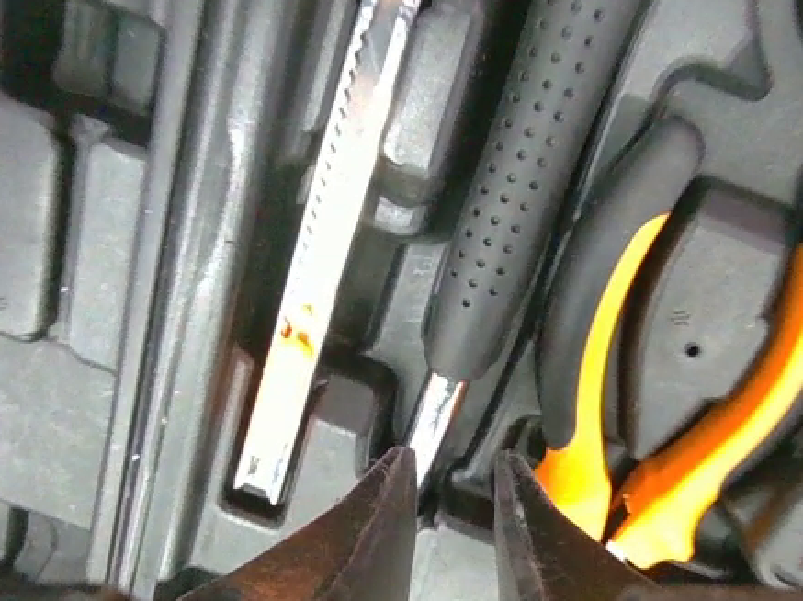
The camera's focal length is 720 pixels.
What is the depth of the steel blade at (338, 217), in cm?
14.9
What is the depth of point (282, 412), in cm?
15.7
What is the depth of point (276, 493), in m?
0.167
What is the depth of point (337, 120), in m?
0.134
